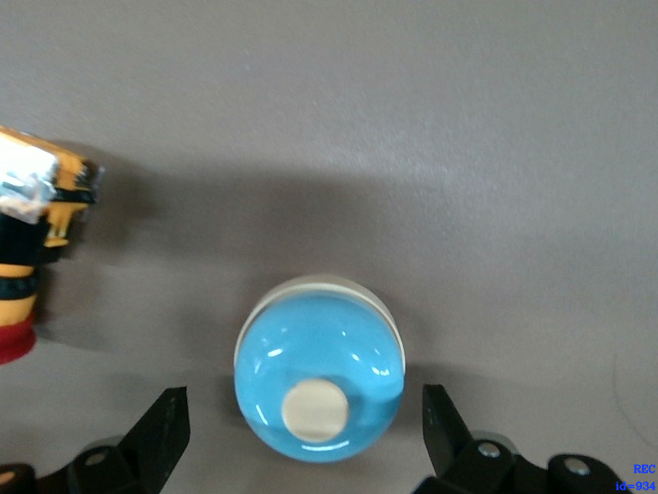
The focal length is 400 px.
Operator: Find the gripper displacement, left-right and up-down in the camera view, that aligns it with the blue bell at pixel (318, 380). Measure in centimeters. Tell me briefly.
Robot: The move is 0.7 cm right and 2.6 cm up.
